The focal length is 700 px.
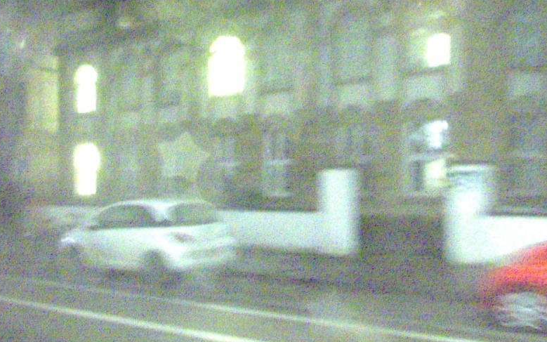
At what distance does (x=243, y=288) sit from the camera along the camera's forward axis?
39.5 ft

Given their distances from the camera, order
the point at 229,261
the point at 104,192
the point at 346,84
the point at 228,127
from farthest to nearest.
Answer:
the point at 104,192
the point at 228,127
the point at 346,84
the point at 229,261

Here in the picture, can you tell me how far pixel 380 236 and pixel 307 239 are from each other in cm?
303

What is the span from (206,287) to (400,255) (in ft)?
18.5

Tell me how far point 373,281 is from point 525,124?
10.6m

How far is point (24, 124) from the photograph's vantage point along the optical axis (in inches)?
684

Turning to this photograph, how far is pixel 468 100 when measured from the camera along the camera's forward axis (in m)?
19.8

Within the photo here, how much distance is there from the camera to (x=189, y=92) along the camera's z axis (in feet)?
88.1

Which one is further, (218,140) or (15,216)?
(218,140)

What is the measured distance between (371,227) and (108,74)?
53.1 ft

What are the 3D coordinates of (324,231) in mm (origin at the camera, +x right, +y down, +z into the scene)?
(1093, 1283, 15432)

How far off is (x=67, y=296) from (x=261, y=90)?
48.3 ft

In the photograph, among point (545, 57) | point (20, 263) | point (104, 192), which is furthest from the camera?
point (104, 192)

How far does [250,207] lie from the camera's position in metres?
18.7

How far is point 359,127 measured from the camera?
22.3 metres

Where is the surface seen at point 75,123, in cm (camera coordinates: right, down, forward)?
(-905, -209, 3157)

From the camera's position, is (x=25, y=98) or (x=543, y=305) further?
(x=25, y=98)

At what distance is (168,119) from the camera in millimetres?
27731

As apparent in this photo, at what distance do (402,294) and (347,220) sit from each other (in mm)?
4342

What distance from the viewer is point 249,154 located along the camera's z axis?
2494 centimetres

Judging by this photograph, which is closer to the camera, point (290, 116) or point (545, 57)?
point (545, 57)

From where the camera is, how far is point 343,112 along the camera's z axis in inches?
889

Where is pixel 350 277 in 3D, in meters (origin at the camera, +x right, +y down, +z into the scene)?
(1.34, 1.81, 12.36)
